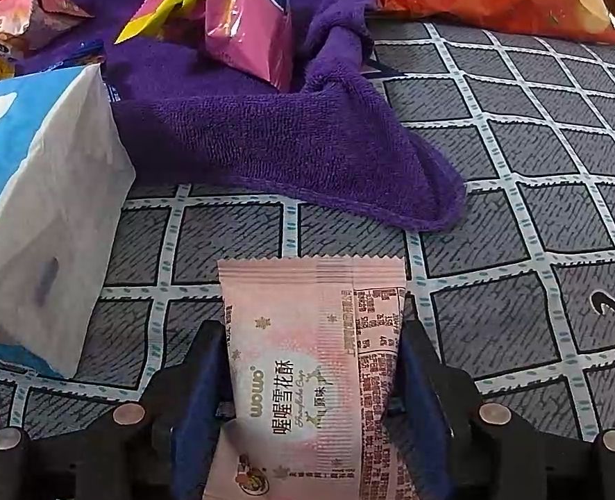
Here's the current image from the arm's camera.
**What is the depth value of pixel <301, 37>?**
7.6 inches

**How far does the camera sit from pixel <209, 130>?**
5.5 inches

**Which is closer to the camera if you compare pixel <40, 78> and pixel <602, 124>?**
pixel <40, 78>

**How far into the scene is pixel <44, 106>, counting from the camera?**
4.1 inches

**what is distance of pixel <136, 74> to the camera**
8.3 inches

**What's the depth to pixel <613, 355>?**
4.3 inches

